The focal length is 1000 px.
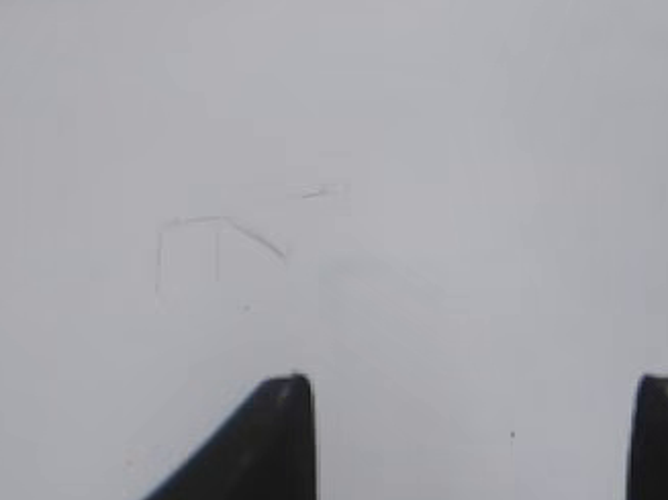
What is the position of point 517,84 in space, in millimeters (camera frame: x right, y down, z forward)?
(94, -85, 505)

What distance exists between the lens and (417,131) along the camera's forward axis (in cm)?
49.4

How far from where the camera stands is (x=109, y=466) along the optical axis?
1.324ft

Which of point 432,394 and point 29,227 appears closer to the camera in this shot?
point 432,394

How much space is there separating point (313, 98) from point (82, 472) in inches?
8.42

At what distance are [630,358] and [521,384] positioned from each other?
46 millimetres

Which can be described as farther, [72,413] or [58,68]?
[58,68]

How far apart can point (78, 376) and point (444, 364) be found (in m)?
0.15

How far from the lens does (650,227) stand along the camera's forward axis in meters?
0.44

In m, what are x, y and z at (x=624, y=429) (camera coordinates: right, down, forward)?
(0.111, 0.069, 0.382)

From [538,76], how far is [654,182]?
3.56 inches

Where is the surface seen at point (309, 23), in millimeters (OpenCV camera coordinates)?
(-14, -126, 555)

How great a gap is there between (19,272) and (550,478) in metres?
0.25

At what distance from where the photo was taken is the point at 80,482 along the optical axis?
1.317ft

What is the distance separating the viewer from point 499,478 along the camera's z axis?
37.7 centimetres

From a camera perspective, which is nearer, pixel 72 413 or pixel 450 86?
pixel 72 413

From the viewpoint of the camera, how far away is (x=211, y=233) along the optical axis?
0.47 meters

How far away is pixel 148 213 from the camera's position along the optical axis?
18.95 inches

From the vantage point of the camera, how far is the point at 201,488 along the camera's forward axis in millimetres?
94

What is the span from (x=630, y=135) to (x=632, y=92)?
0.03 metres

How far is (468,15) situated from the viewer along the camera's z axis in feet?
1.78
